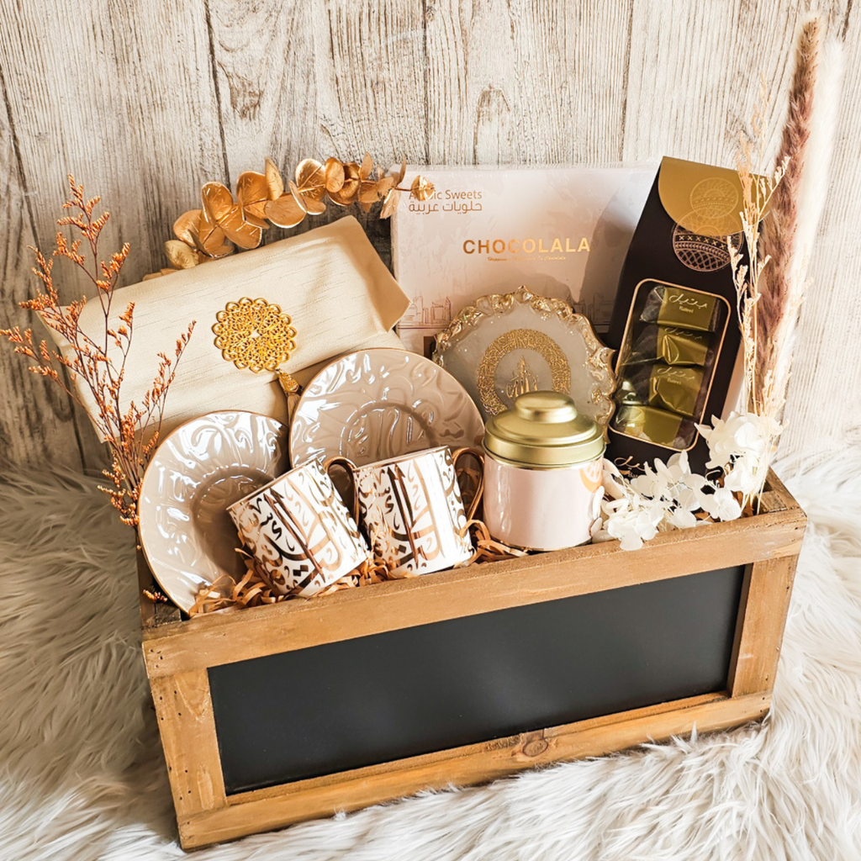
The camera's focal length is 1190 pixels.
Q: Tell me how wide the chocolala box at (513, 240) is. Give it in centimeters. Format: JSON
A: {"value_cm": 18.8}
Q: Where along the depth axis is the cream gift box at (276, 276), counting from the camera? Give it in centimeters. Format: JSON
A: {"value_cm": 83.4}
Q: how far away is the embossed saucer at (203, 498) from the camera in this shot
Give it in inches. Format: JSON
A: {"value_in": 31.5}
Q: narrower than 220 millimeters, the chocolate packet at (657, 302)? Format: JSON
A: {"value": true}
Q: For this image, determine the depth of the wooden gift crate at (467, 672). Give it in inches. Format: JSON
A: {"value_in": 31.0}
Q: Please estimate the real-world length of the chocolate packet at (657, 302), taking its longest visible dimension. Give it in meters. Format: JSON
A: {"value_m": 0.218}
